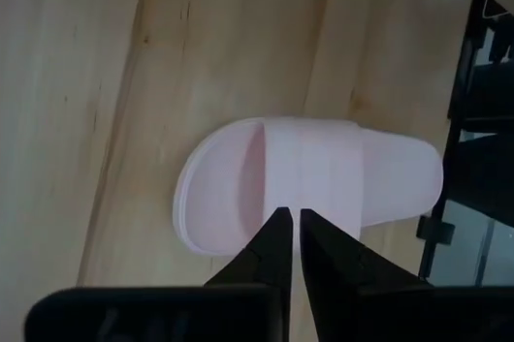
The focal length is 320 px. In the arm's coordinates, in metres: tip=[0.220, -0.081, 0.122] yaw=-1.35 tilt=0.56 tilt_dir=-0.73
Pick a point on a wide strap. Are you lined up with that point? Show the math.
Wide strap: at (313, 146)
Spot straight below the gripper: (207, 195)
Offset right in the image ≈ 0.063 m
Offset up in the image ≈ 0.032 m
Image right, in the arm's axes = (cos(yaw), sin(yaw)) = (cos(-1.35), sin(-1.35)) = (0.219, -0.976)
Image up, in the arm's axes = (-sin(yaw), cos(yaw)) = (0.976, 0.219)
Move = offset right · image right + offset up · image up = 0.063 · (0.219, -0.976) + 0.032 · (0.976, 0.219) = (0.045, -0.054) m
Target = tip + move = (0.220, -0.081) + (0.045, -0.054) = (0.265, -0.135) m
Distance to move = √(0.045² + (-0.054)²) = 0.070 m
Lined up (within 0.02 m)? 0.070 ≥ 0.02, so no
